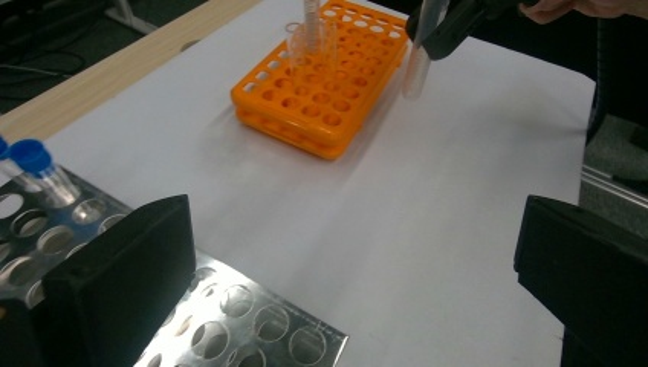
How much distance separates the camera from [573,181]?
14.04 inches

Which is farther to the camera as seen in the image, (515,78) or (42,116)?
(515,78)

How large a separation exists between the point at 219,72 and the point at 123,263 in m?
0.401

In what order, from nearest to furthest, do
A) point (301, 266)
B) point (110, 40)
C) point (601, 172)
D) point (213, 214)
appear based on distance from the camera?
point (301, 266), point (213, 214), point (601, 172), point (110, 40)

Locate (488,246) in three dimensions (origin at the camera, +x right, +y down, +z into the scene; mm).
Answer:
(151, 58, 304)

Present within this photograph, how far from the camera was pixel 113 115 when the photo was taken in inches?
14.31

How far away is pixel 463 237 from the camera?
30.8 cm

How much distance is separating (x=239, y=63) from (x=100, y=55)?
4.694 ft

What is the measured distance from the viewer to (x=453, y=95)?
42.5 centimetres

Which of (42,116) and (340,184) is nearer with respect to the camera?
(340,184)

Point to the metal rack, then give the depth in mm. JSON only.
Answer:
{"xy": [251, 321], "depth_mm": 183}

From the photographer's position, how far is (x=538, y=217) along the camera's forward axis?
76 mm

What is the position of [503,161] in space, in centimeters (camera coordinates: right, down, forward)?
(19.9, -2.5, 36.6)

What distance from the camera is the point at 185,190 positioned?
1.031 feet

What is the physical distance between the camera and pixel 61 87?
0.413 meters

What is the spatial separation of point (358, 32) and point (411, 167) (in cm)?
18.9

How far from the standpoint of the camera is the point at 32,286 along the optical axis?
0.604 feet

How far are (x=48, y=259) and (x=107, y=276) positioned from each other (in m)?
0.188
